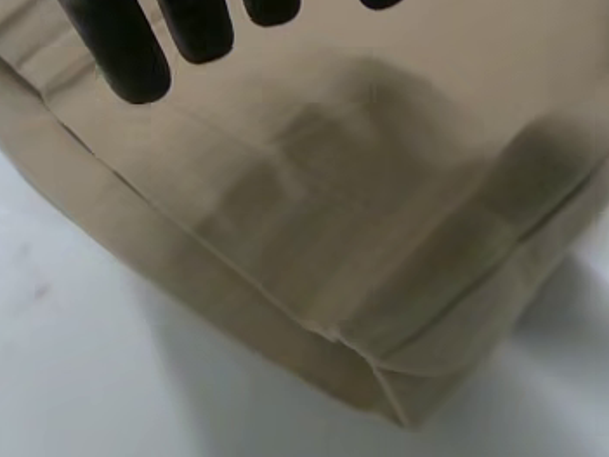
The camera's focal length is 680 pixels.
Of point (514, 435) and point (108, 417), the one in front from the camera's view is point (514, 435).
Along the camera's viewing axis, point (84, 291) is 359 millimeters out.
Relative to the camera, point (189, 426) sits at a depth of 308 millimeters.
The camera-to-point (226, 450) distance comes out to 298 millimeters.
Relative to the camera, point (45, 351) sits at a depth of 344 millimeters.
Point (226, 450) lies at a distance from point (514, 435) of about 121 millimeters.
